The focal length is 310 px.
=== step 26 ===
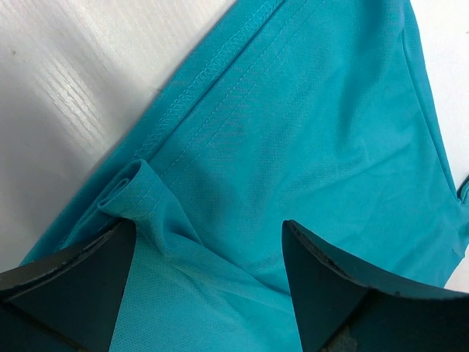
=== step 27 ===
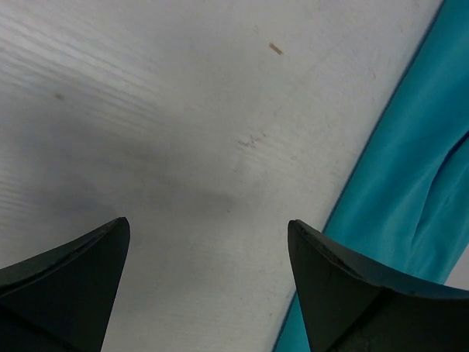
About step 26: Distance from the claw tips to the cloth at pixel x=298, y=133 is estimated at 8.9 centimetres.
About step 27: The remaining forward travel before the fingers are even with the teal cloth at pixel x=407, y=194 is 7.0 centimetres.
